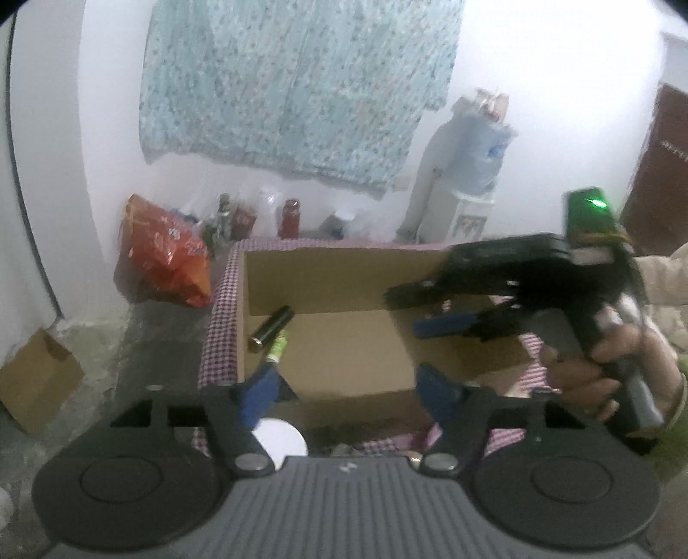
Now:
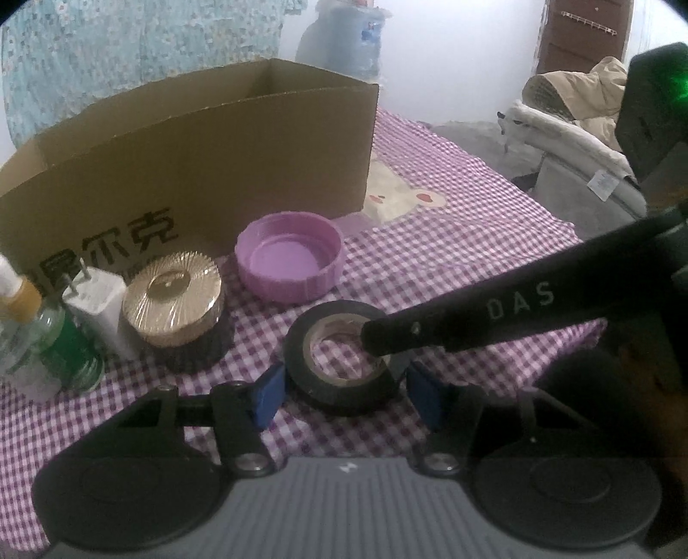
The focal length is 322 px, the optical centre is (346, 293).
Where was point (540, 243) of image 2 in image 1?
hidden
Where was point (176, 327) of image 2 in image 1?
hidden
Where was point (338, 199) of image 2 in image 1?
hidden
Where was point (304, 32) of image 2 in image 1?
[438, 130]
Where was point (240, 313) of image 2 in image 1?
hidden
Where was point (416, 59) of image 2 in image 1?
[528, 176]
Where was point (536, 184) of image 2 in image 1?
hidden
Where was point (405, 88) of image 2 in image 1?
[511, 202]
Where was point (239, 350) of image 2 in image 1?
hidden
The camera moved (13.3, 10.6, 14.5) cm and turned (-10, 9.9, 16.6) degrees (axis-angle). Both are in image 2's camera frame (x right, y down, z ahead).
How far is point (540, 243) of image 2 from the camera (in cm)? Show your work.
In image 1: hidden, so can't triangulate
Depth ≈ 26.6 cm
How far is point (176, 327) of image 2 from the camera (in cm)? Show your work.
In image 1: hidden, so can't triangulate
Depth ≈ 13.7 cm
